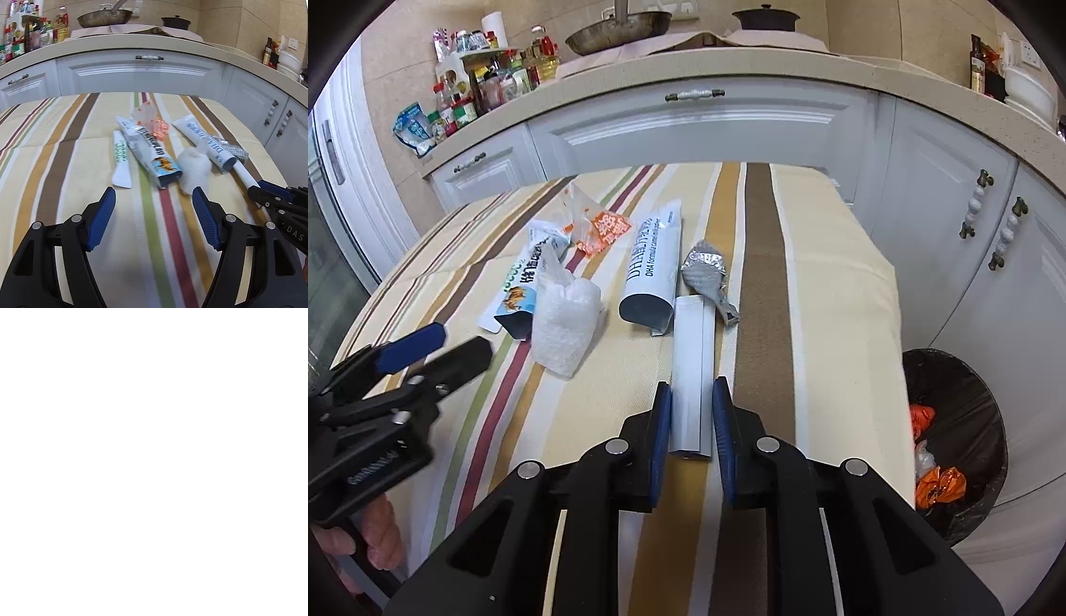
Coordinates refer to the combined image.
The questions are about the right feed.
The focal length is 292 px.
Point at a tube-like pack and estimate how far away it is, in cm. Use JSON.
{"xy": [651, 270], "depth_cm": 15.6}
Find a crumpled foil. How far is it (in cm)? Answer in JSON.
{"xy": [705, 275], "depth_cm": 16.2}
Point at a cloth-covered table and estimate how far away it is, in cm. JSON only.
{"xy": [829, 266], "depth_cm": 18.6}
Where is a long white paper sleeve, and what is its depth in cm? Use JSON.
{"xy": [691, 360], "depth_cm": 13.5}
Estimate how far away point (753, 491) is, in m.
0.06
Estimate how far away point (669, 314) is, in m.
0.15
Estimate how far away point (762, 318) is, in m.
0.16
